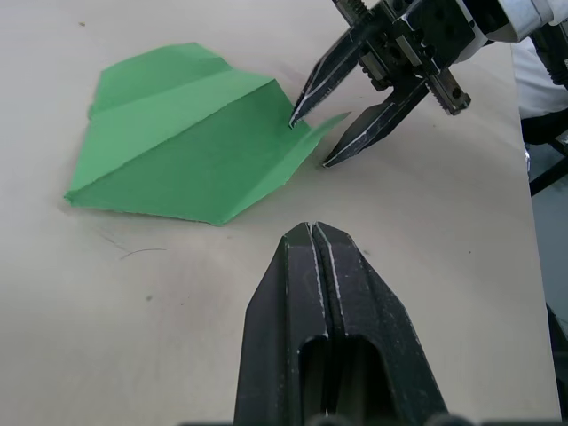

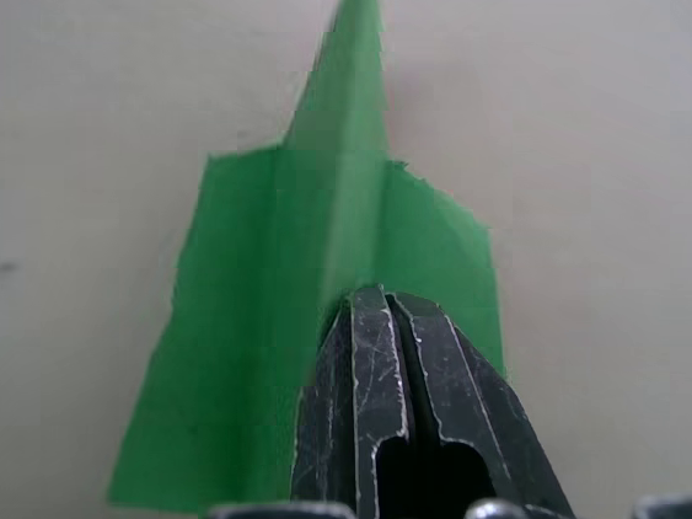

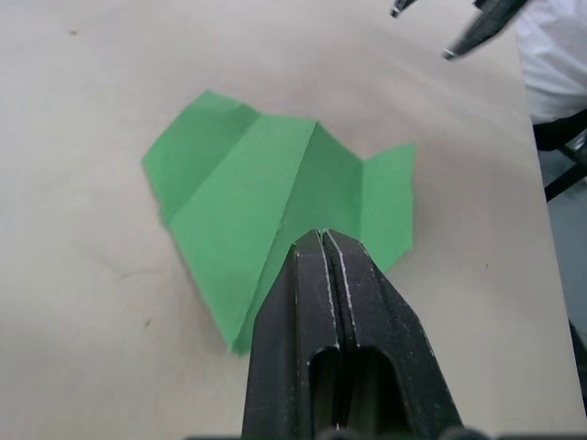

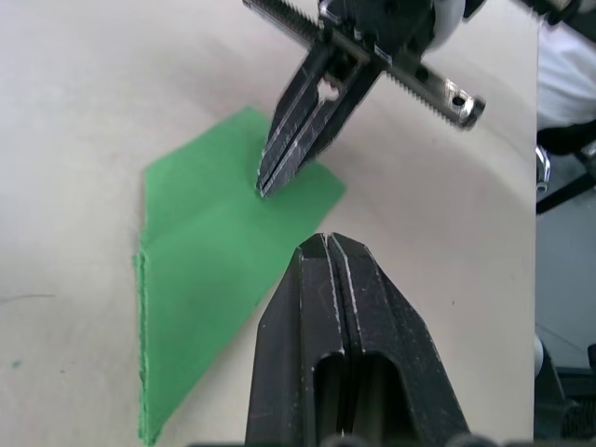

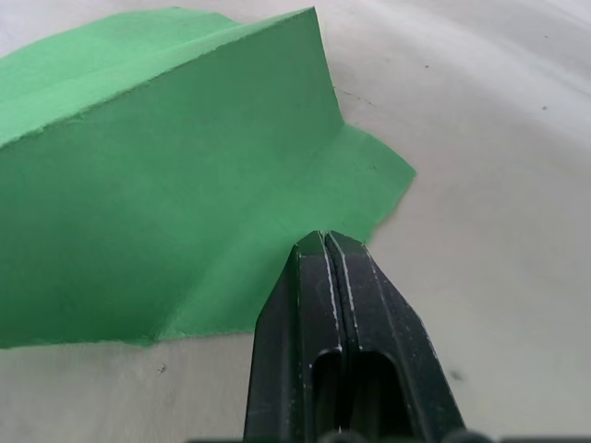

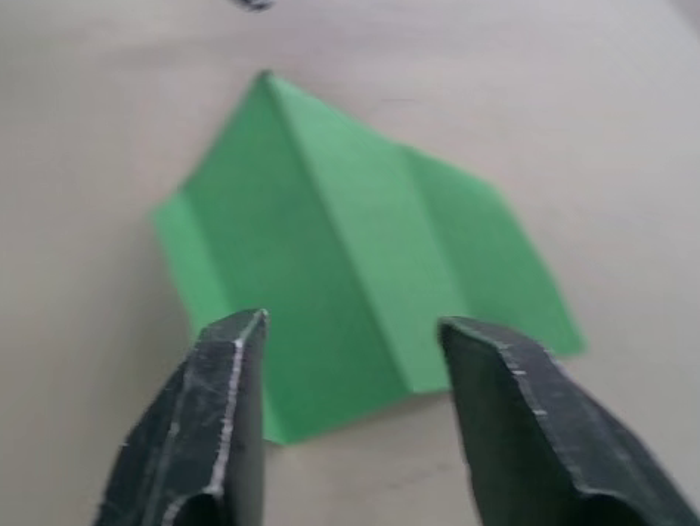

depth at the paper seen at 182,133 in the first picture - 19.0 centimetres
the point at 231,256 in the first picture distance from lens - 16.3 centimetres
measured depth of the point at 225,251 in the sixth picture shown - 18.1 centimetres
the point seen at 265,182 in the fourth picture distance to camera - 16.8 centimetres
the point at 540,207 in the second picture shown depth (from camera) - 15.6 centimetres
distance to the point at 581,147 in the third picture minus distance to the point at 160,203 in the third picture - 77.6 centimetres
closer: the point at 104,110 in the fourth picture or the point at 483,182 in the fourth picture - the point at 104,110 in the fourth picture
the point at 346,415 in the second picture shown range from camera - 6.1 centimetres
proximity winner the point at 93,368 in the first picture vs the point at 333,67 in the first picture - the point at 93,368 in the first picture
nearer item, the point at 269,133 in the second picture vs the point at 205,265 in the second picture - the point at 205,265 in the second picture
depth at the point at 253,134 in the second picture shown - 15.2 centimetres
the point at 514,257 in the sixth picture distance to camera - 21.1 centimetres
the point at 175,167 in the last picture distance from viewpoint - 21.3 centimetres
